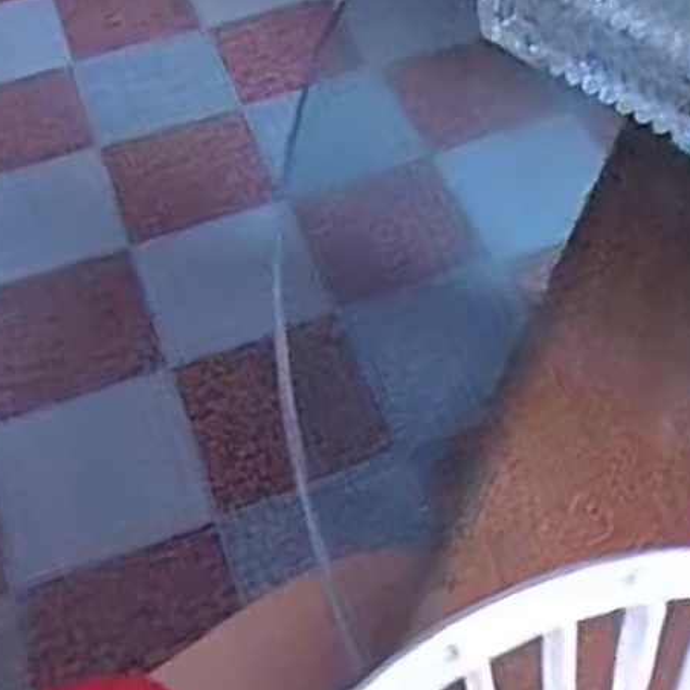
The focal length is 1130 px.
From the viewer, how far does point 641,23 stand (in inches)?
16.49

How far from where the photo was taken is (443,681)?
196 millimetres

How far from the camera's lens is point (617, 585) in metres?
0.20

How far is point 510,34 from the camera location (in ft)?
1.59

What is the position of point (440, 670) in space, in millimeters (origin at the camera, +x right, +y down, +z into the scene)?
(16, 54, 196)

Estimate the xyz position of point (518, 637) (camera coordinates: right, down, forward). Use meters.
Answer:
(0.029, 0.049, 0.197)

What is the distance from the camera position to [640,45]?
1.394 feet

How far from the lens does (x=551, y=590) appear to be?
0.649 ft

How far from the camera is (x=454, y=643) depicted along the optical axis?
0.643ft

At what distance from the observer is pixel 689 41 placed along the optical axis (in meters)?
0.41

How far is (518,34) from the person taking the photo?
1.582 ft
